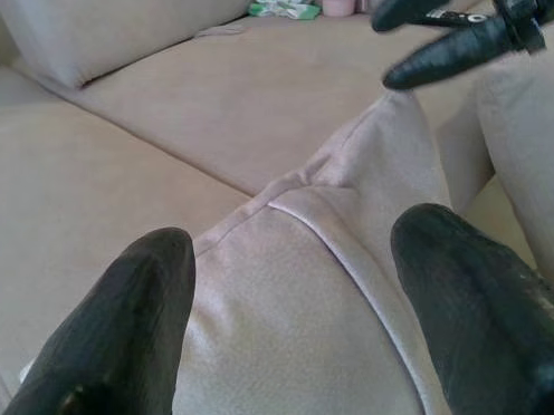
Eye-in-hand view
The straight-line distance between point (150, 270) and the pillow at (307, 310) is fifteen centimetres.
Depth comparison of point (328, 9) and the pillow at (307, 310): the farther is point (328, 9).
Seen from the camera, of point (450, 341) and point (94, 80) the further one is point (94, 80).
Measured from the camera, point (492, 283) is seven centimetres away.
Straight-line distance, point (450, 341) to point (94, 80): eighty-eight centimetres.
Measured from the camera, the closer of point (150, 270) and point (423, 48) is point (150, 270).
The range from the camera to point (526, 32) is twenty-three centimetres.
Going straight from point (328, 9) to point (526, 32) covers seventy-three centimetres.
